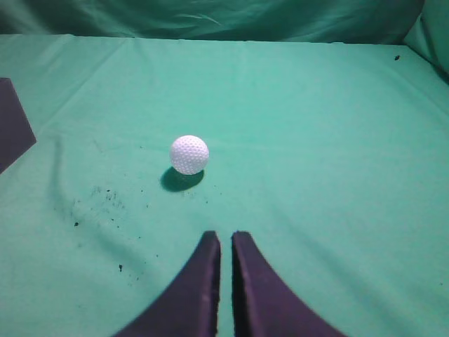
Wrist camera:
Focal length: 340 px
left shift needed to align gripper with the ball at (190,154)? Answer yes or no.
Yes
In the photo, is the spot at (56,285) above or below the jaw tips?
Below
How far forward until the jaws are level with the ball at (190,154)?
Roughly 20.0 cm
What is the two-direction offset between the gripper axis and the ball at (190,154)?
2.7 cm left, 6.1 cm down
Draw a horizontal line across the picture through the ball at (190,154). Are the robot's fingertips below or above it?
Below
